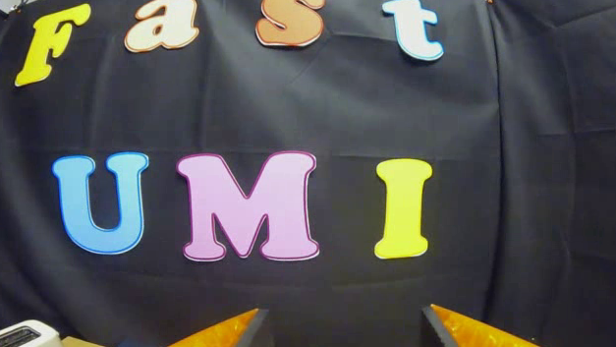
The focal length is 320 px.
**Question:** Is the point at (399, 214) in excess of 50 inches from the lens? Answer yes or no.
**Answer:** no

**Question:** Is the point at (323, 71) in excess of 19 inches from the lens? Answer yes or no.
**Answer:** yes

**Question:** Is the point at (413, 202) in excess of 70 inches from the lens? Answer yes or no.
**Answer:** no

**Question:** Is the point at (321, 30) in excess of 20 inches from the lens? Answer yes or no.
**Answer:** yes

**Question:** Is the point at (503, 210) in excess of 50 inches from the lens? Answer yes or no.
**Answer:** no

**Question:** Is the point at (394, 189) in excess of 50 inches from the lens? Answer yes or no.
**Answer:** no

